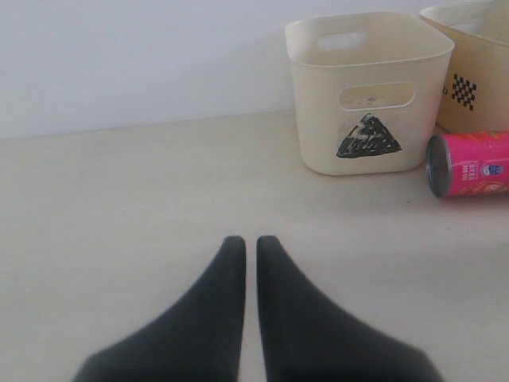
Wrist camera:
Along the gripper's pointing direction, the pink tube lies ahead of the fingertips by 242 millimeters.
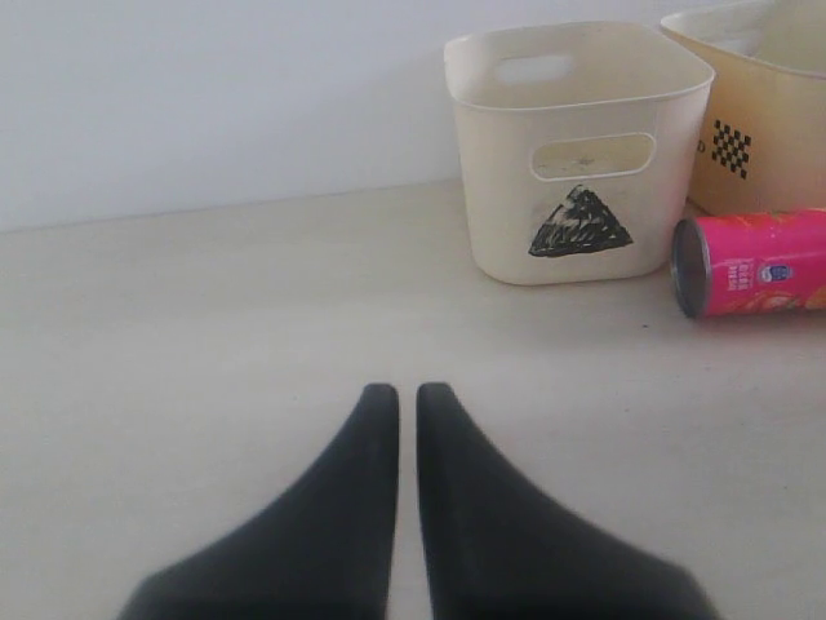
Along the gripper's pointing direction, the pink tube lies ahead of the fingertips by 246 millimeters.
